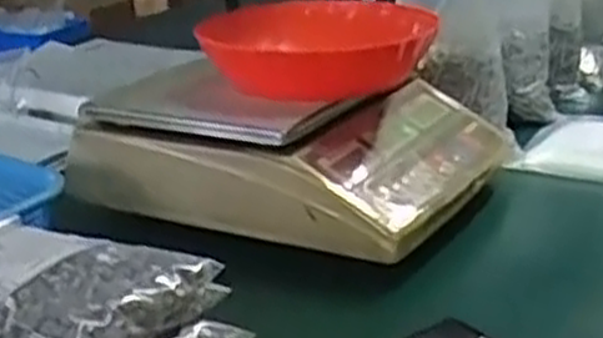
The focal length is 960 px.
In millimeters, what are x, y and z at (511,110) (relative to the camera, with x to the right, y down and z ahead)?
(220, -62, 1010)

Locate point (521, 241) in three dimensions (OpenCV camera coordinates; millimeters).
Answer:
(212, 70, 932)

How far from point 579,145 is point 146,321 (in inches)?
22.37

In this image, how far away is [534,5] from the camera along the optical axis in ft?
3.53

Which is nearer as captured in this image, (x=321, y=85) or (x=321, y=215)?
(x=321, y=215)

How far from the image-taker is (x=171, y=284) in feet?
1.70

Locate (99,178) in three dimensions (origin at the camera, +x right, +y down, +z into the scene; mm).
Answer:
(-174, 9, 820)

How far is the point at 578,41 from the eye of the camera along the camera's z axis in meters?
1.12

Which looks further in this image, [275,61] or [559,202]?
[559,202]

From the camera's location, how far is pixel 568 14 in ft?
3.83

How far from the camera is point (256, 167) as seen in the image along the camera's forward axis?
73.6 centimetres

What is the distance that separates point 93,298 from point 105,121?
1.063 ft

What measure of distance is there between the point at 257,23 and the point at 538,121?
1.097ft

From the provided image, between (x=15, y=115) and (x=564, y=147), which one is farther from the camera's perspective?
(x=15, y=115)

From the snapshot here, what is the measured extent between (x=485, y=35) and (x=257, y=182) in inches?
15.29

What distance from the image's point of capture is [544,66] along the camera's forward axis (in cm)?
107.1

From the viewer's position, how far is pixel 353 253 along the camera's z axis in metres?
0.71

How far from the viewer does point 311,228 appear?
727mm

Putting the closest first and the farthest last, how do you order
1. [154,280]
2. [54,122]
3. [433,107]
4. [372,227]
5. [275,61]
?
[154,280]
[372,227]
[275,61]
[433,107]
[54,122]

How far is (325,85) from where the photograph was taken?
2.661ft

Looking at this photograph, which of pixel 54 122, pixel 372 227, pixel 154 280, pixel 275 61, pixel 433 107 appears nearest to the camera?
pixel 154 280

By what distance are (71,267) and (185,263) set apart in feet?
0.21

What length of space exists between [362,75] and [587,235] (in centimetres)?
27.5
